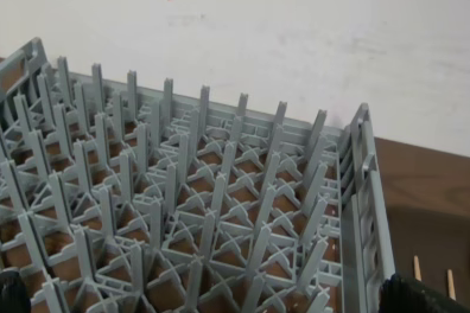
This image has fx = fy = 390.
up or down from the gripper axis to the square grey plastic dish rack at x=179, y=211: down
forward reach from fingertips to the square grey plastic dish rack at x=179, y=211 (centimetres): 31
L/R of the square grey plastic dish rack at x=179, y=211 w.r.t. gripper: left
